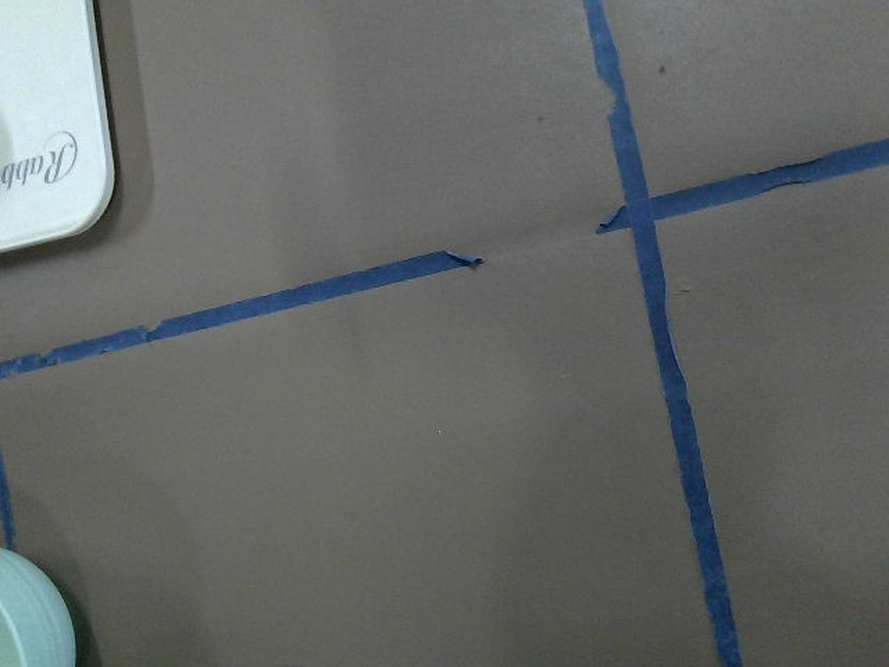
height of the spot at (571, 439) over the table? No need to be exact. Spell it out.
zero millimetres
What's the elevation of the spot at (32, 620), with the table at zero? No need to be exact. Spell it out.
forty-three millimetres
